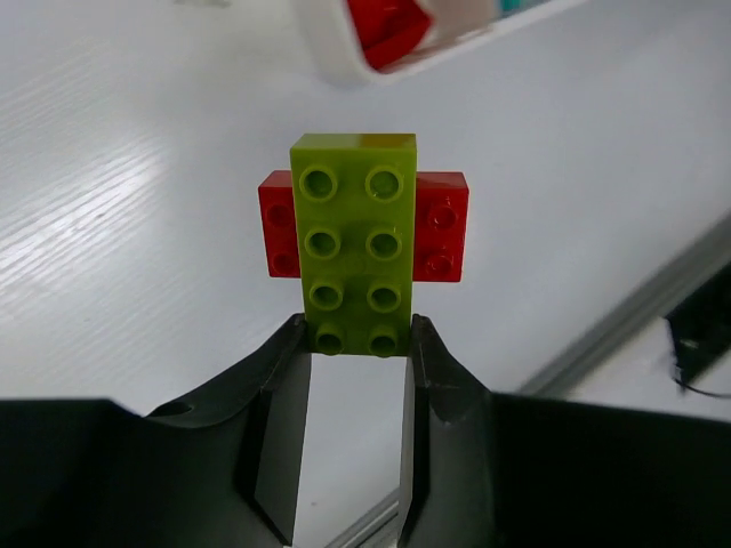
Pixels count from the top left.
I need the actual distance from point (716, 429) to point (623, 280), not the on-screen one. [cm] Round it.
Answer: 45 cm
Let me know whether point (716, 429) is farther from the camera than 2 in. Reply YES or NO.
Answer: NO
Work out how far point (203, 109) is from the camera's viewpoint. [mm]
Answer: 262 mm
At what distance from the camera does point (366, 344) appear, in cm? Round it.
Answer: 12 cm
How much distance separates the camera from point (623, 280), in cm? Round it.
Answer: 43 cm
